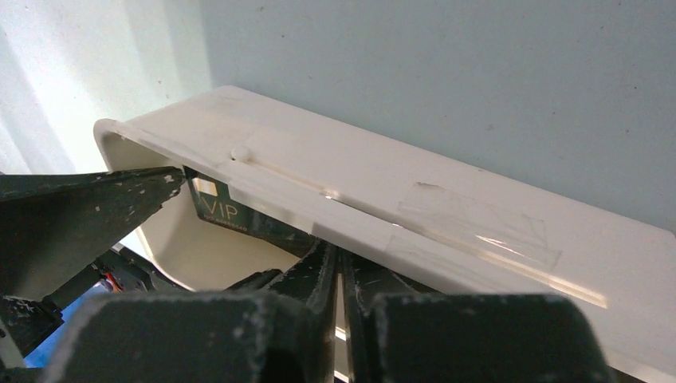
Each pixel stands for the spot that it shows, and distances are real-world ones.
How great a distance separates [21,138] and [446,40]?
1.325 ft

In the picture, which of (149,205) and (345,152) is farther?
(149,205)

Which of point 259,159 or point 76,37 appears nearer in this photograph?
point 259,159

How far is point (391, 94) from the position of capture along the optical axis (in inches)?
5.15

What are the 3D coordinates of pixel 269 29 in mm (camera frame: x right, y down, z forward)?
(-29, -66, 138)

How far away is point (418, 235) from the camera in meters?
0.097

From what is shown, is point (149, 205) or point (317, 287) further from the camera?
point (149, 205)

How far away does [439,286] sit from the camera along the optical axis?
3.50 inches

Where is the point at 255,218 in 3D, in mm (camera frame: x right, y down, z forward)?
(-41, 12, 166)

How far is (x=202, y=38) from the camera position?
0.513 ft

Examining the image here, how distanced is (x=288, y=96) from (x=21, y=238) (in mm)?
112

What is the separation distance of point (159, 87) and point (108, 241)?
9.0 cm

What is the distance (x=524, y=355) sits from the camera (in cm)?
3.1

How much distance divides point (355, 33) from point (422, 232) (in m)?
0.075

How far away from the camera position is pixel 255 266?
18.6cm

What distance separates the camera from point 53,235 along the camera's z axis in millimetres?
127

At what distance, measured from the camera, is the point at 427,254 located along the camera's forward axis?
0.302 ft

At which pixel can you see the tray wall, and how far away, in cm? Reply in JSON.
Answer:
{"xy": [446, 215], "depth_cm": 10.6}
